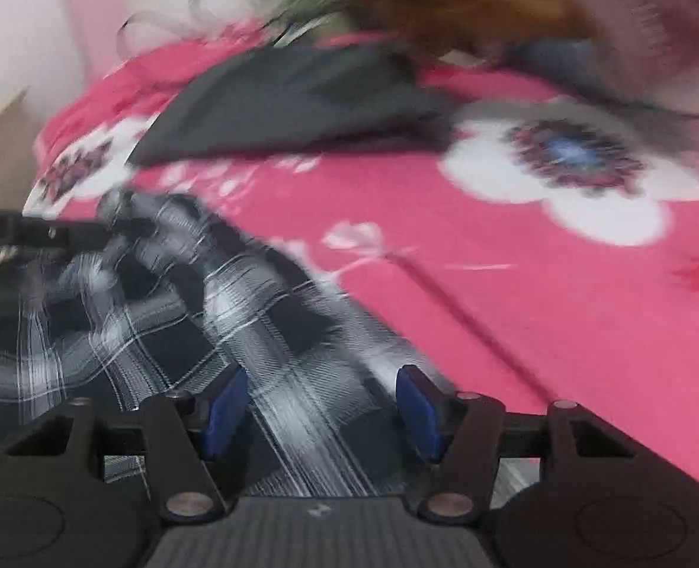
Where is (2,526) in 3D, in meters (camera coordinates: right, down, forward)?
(-0.050, 0.036, 0.042)

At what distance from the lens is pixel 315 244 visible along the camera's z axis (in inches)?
10.33

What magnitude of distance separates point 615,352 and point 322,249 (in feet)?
0.56

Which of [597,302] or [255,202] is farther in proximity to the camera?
[255,202]

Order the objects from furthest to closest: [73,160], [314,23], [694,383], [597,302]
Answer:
[314,23]
[73,160]
[597,302]
[694,383]

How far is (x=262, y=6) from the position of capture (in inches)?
27.68

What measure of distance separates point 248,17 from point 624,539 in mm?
905

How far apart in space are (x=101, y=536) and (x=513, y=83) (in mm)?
536

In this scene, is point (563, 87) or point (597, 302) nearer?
point (597, 302)

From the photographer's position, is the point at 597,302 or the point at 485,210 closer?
the point at 597,302

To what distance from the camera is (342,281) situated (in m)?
0.24

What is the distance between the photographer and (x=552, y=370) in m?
0.18

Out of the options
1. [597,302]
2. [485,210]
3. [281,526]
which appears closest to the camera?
[281,526]

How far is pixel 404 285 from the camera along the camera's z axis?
9.16 inches

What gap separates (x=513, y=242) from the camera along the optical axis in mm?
255

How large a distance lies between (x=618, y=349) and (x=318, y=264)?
168mm

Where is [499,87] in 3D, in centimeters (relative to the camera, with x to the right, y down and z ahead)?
(17.2, -22.1, 44.7)

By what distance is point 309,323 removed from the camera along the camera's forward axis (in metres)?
0.17

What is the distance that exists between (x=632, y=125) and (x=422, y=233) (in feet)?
0.95

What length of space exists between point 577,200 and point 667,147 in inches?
6.36

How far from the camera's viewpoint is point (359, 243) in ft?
0.85

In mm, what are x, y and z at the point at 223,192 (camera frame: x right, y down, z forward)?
(-94, -69, 319)

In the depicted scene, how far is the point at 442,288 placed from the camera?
0.733 feet
